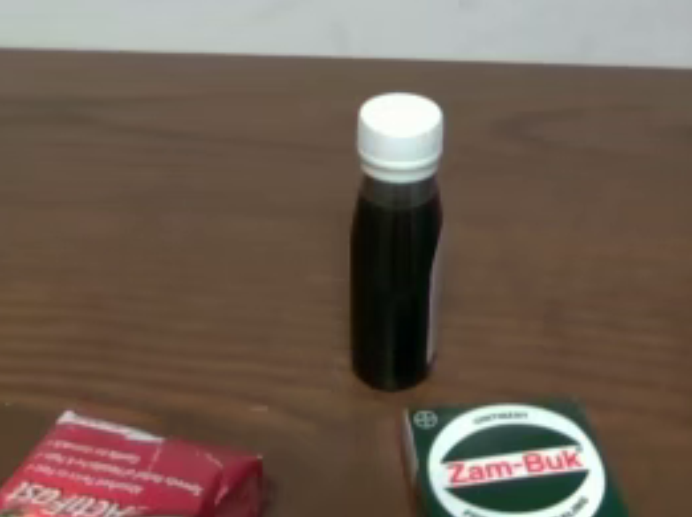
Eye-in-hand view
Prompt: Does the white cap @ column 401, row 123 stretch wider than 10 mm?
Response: yes

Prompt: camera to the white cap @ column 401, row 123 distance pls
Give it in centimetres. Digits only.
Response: 29.0

